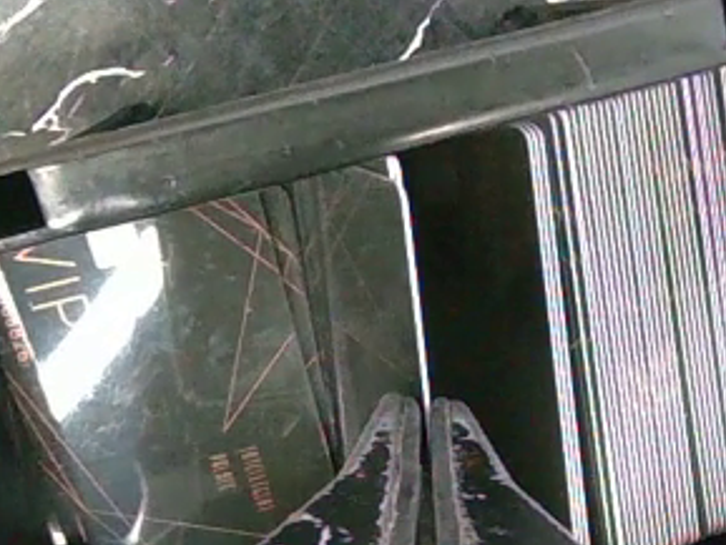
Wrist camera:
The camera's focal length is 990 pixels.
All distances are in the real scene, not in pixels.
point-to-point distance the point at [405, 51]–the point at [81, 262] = 7.3 centimetres
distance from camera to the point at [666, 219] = 16.1 centimetres
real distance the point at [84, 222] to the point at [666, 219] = 9.5 centimetres
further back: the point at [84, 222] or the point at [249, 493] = The point at [249, 493]
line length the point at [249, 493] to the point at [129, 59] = 9.0 centimetres
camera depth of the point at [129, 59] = 18.5 centimetres
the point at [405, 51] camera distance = 19.0 centimetres
